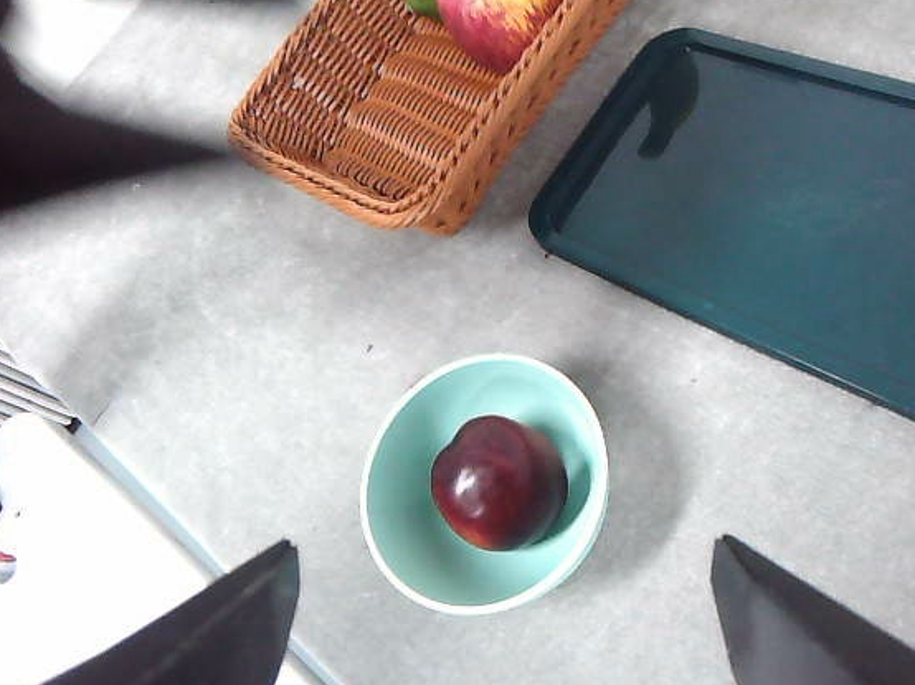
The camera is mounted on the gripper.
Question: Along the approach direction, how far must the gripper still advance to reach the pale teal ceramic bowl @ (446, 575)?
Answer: 18.4 cm

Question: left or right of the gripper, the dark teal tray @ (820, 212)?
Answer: right

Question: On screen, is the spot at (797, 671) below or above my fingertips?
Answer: below

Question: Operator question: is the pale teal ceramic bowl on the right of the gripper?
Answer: nope

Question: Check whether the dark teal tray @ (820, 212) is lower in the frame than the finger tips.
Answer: nope

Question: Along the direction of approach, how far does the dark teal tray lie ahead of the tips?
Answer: 28.1 cm

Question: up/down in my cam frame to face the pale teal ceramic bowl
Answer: down

